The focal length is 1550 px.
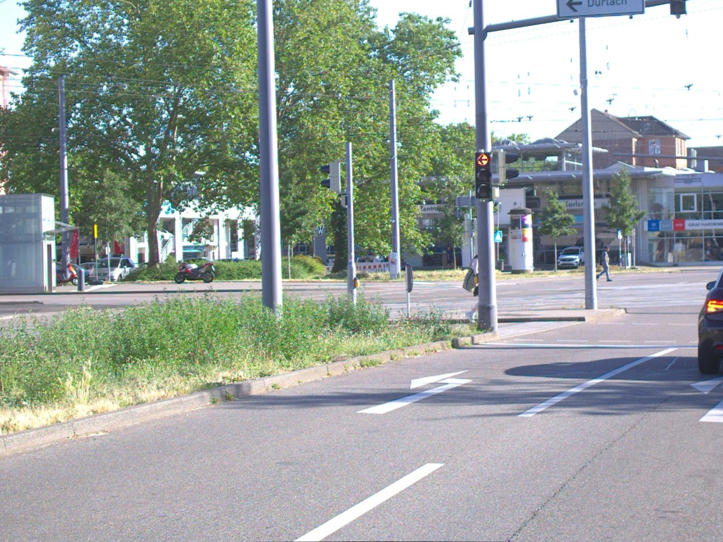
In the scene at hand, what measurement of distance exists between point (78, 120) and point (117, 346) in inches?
2521

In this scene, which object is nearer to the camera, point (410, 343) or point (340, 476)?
point (340, 476)

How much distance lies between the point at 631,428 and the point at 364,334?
10897 millimetres

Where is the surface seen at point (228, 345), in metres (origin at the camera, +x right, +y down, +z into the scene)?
(-1.47, 0.82, 17.17)

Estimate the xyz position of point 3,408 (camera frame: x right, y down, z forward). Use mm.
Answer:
(-3240, 1239, 14067)

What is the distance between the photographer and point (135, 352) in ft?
61.1

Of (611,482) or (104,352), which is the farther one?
(104,352)

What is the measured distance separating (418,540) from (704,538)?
1500 millimetres

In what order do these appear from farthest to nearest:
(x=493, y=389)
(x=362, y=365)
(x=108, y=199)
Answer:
(x=108, y=199), (x=362, y=365), (x=493, y=389)

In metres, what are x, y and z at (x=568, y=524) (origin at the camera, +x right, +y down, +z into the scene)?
(1.14, 1.39, 8.52)

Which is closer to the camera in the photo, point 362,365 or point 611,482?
point 611,482

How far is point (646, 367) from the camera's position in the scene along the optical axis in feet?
62.8

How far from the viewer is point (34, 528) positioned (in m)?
8.22

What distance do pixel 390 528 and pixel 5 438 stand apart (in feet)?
12.9

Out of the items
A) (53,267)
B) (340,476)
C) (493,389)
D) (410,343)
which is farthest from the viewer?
(53,267)

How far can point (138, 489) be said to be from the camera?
9.67m

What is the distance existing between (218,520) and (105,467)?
2207 millimetres

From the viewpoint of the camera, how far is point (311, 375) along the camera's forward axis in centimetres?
1656

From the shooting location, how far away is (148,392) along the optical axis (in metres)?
15.1

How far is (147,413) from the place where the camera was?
12871 millimetres

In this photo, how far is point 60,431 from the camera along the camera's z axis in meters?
11.5

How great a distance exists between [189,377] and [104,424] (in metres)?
5.16

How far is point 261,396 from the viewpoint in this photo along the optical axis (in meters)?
15.2
